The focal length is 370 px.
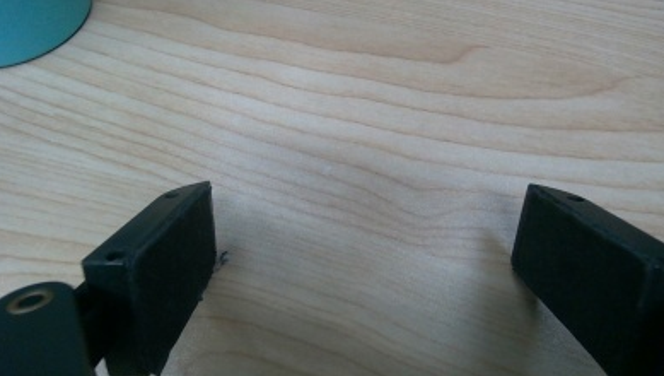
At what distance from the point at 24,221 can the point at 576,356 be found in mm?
151

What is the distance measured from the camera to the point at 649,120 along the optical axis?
0.122 meters

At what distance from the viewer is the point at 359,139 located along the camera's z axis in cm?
11.9

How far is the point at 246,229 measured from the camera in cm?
10.4

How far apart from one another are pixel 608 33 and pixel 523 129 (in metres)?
0.062

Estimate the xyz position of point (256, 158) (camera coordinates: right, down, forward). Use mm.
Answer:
(-23, -9, 115)

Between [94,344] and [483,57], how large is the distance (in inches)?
5.55

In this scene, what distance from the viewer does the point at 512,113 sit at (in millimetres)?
123

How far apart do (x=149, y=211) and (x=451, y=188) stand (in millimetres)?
81

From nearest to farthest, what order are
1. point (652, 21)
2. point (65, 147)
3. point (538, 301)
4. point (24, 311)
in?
point (24, 311) → point (538, 301) → point (65, 147) → point (652, 21)

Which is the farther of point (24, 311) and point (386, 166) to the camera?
point (386, 166)

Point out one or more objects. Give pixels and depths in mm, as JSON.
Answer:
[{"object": "teal cup", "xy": [17, 16], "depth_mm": 123}]

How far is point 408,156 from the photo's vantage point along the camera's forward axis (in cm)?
11.5

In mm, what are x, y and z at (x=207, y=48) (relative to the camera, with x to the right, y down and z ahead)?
(-47, -52, 138)

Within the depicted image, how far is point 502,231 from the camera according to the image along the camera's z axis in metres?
0.104

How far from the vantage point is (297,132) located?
120mm

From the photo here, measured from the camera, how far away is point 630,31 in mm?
142

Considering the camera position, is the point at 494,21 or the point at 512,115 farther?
the point at 494,21
